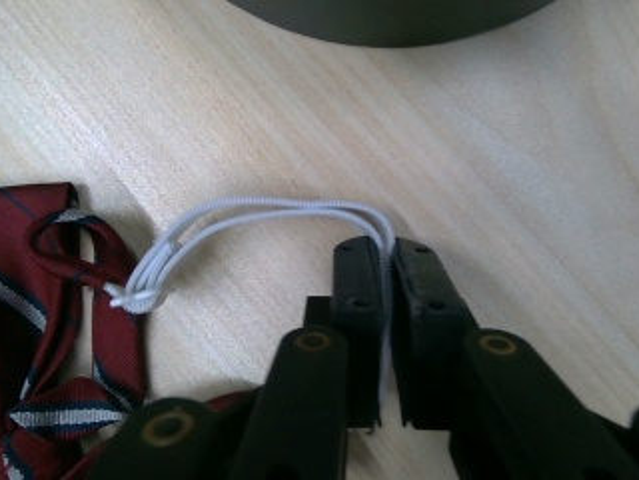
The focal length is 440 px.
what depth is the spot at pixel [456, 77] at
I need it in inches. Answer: 4.2 in
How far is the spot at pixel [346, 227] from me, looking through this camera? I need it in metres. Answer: 0.111 m
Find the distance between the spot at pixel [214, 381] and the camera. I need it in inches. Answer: 4.6 in
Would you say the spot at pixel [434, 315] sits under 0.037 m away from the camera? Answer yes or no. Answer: no
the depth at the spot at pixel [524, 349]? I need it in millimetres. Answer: 65 mm
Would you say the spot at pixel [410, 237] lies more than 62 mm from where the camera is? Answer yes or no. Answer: yes
